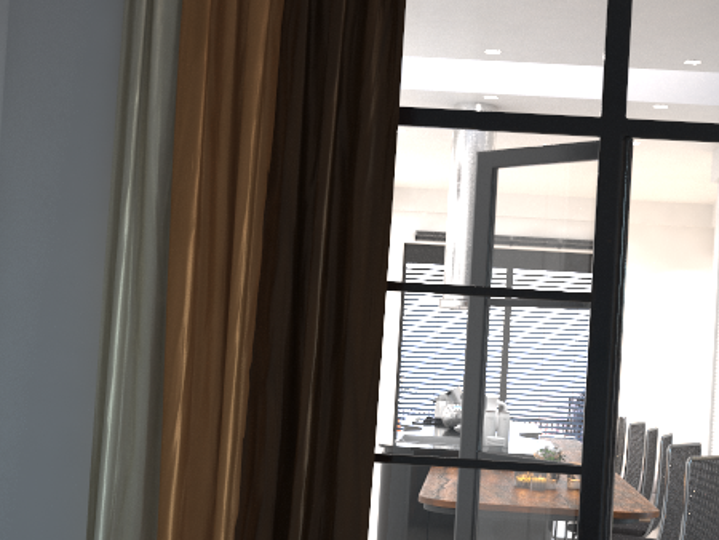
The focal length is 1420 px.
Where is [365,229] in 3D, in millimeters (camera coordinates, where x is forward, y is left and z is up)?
(3877, -16, 111)

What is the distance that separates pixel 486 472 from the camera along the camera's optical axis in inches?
164

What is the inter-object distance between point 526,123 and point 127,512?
161 cm

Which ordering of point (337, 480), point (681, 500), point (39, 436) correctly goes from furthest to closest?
point (681, 500), point (39, 436), point (337, 480)

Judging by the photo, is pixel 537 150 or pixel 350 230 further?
pixel 537 150

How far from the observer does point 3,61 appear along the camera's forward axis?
13.6 feet

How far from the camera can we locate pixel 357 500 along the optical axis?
3.79 metres

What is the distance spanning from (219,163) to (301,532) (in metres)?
1.05

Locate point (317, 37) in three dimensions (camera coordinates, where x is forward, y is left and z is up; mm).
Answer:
(4012, 117, 651)

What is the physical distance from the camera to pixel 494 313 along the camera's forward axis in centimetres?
420

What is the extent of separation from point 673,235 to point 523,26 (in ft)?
41.8

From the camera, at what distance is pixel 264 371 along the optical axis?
3.93m

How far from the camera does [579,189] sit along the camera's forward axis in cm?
420

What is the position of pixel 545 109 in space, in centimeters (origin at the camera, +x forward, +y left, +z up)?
(423, -56, 48)

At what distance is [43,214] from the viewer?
162 inches

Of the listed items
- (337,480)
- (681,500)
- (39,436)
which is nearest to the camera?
(337,480)

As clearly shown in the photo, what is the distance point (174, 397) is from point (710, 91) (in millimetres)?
1803

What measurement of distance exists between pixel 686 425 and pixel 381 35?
1327 centimetres

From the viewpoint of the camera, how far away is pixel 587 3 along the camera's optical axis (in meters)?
4.23

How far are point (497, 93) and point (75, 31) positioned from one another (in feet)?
4.06

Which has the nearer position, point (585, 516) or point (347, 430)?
point (347, 430)

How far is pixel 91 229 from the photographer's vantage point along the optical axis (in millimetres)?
4092

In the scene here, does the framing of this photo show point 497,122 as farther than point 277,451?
Yes
